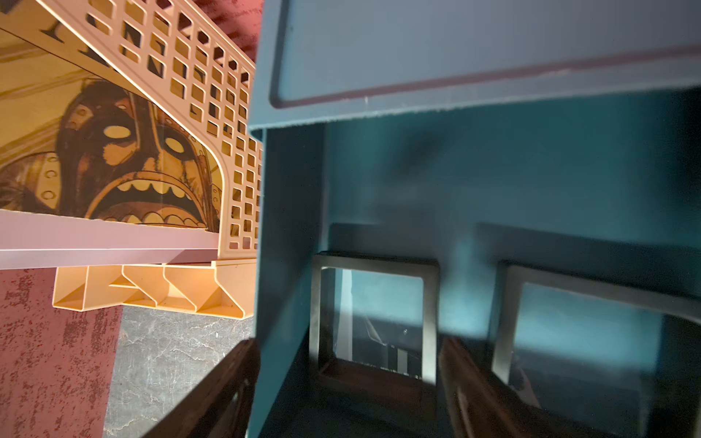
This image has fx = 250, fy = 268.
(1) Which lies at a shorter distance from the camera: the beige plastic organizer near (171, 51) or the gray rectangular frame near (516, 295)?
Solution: the gray rectangular frame
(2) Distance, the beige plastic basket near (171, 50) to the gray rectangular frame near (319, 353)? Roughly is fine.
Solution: 288 mm
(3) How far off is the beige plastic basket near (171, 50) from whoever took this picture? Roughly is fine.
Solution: 238 mm
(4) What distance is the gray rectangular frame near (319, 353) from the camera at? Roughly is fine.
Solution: 144 mm
